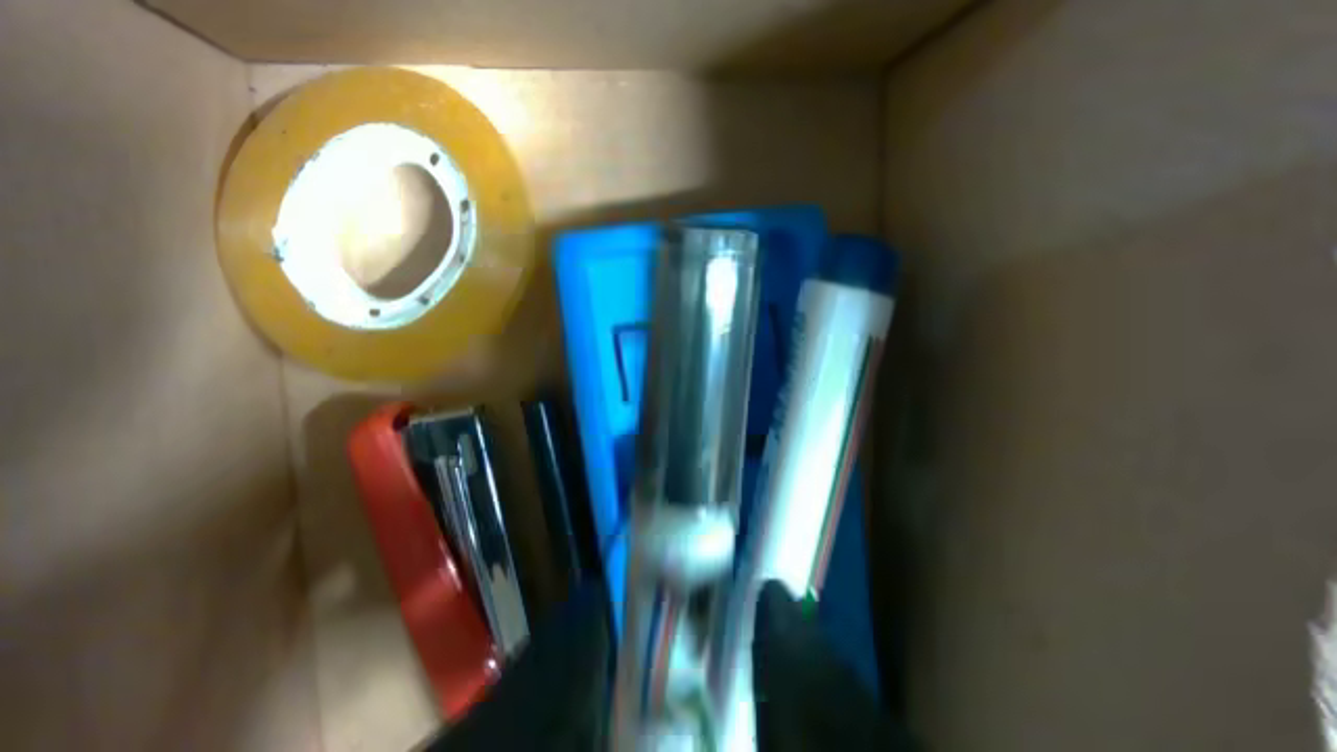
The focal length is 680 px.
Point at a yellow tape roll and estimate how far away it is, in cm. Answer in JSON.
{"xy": [372, 118], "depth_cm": 12.0}
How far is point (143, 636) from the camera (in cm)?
10.0
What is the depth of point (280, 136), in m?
0.12
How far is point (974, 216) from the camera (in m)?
0.11
